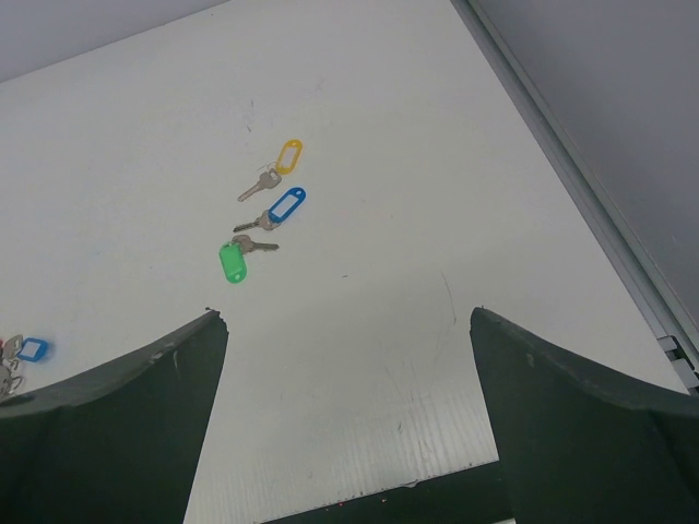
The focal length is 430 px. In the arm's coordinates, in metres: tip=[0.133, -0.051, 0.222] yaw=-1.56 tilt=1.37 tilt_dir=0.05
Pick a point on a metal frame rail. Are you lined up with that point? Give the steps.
Metal frame rail: pixel (590, 207)
Where the gripper would land if lowered vertically: (401, 413)
Offset right in the picture ≈ 0.188 m
Offset up in the picture ≈ 0.183 m
Picture right, in the arm's axes = (cos(yaw), sin(yaw)) = (cos(-1.56), sin(-1.56)) = (0.011, -1.000)
Picture up, in the arm's axes = (-sin(yaw), cos(yaw)) = (1.000, 0.011)
Move = offset right × picture right + offset up × picture up = 0.188 × (0.011, -1.000) + 0.183 × (1.000, 0.011) = (0.185, -0.186) m
New position = tip + move = (0.133, -0.051) + (0.185, -0.186) = (0.318, -0.237) m
Distance to move = √(0.185² + (-0.186)²) = 0.262 m
Lined up (within 0.02 m)? 0.262 ≥ 0.02, so no
